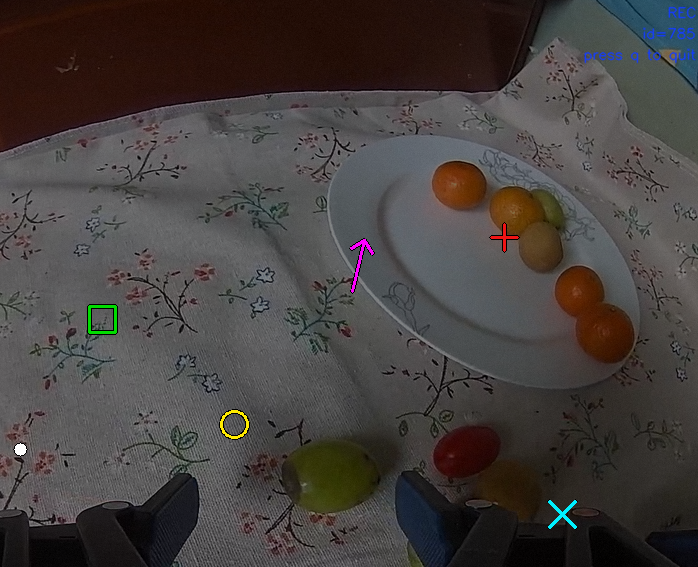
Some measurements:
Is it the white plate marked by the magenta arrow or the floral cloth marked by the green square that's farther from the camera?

white plate

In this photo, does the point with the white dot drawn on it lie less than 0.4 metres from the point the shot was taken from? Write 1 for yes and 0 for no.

1

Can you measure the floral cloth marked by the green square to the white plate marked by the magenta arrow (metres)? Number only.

0.138

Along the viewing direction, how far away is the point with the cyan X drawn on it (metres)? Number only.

0.186

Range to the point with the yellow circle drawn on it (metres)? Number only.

0.187

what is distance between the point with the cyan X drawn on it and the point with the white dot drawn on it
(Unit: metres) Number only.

0.237

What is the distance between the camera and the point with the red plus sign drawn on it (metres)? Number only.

0.299

